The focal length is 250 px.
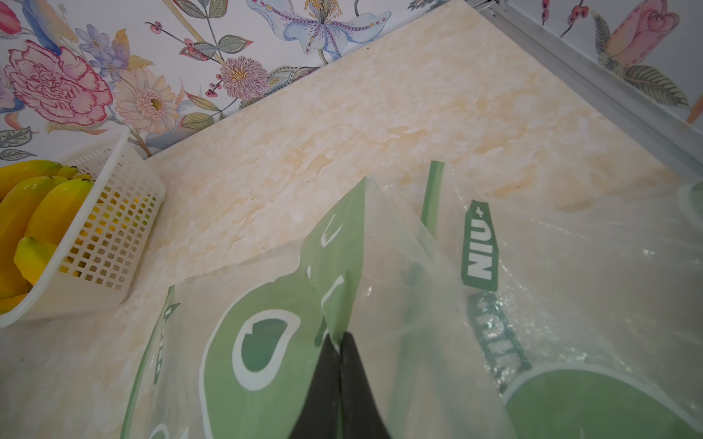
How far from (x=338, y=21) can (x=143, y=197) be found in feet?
1.39

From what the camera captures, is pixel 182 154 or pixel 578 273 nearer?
pixel 578 273

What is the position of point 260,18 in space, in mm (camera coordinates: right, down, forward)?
(-137, -298, 408)

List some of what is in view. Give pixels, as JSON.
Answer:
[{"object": "bag", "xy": [419, 323]}]

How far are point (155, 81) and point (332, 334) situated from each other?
21.95 inches

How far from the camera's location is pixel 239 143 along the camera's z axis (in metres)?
0.43

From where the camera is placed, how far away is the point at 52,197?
29.9 cm

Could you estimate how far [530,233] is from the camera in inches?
8.11

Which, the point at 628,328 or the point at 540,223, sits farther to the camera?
the point at 540,223

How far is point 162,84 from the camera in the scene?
1.495 ft

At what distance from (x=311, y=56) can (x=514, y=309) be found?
48.6cm

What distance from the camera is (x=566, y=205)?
0.21 metres

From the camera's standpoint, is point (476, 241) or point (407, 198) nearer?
point (476, 241)

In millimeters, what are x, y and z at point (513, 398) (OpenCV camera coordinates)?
(108, 112, 156)

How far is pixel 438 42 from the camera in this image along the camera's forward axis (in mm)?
371

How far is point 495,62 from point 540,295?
27.3 cm

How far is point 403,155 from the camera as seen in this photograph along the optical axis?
0.29 meters

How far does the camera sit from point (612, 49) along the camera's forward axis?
0.29m
